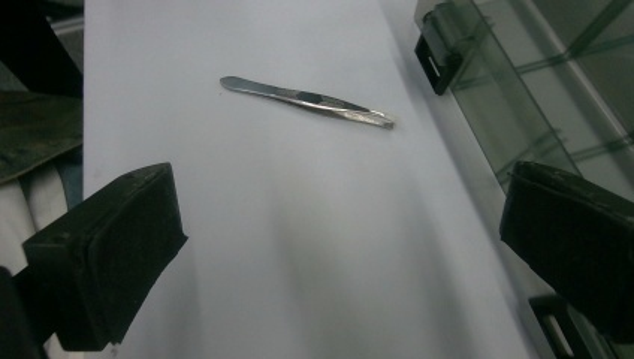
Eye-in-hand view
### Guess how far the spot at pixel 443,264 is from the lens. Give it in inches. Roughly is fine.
5

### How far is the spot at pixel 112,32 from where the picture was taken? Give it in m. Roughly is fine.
0.18

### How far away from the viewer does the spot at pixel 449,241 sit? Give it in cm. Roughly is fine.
13

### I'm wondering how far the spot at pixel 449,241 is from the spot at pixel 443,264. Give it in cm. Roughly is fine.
1

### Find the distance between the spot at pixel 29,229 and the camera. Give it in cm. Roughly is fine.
25

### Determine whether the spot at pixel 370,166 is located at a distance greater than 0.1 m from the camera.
Yes.

